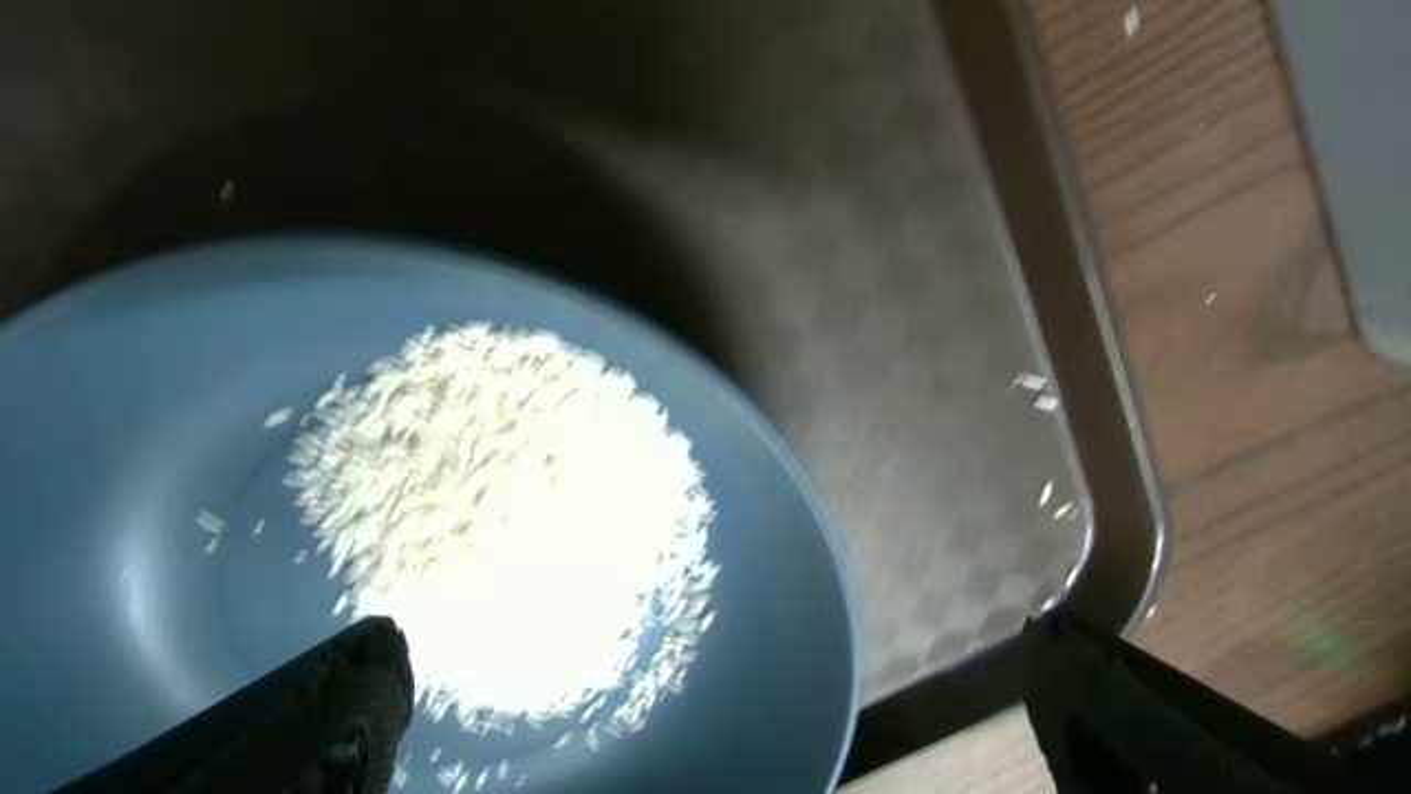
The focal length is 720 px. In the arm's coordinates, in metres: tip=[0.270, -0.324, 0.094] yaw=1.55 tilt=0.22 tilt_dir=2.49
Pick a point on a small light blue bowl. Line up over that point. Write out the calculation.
Small light blue bowl: at (155, 362)
Going straight down, the gripper lands at: (659, 426)
Error right in the image ~ -0.107 m
Error up in the image ~ 0.024 m
Image right, in the arm's axes = (cos(yaw), sin(yaw)) = (cos(1.55), sin(1.55)) = (0.021, 1.000)
Image up, in the arm's axes = (-sin(yaw), cos(yaw)) = (-1.000, 0.021)
Move = error right * image right + error up * image up = -0.107 * (0.021, 1.000) + 0.024 * (-1.000, 0.021) = (-0.026, -0.106) m
Goal = tip + move = (0.270, -0.324) + (-0.026, -0.106) = (0.244, -0.430) m
Length of the move = sqrt((-0.026)**2 + (-0.106)**2) = 0.109 m
Already lined up (within 0.02 m)? 0.109 >= 0.02, so no
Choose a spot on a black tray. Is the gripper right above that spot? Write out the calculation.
Black tray: at (713, 153)
Going straight down, the gripper lands at: (659, 426)
Error right in the image ~ 0.014 m
Error up in the image ~ 0.067 m
Image right, in the arm's axes = (cos(yaw), sin(yaw)) = (cos(1.55), sin(1.55)) = (0.021, 1.000)
Image up, in the arm's axes = (-sin(yaw), cos(yaw)) = (-1.000, 0.021)
Move = error right * image right + error up * image up = 0.014 * (0.021, 1.000) + 0.067 * (-1.000, 0.021) = (-0.067, 0.015) m
Goal = tip + move = (0.270, -0.324) + (-0.067, 0.015) = (0.203, -0.309) m
Length of the move = sqrt((-0.067)**2 + 0.015**2) = 0.069 m
Lined up (within 0.02 m)? 0.069 >= 0.02, so no
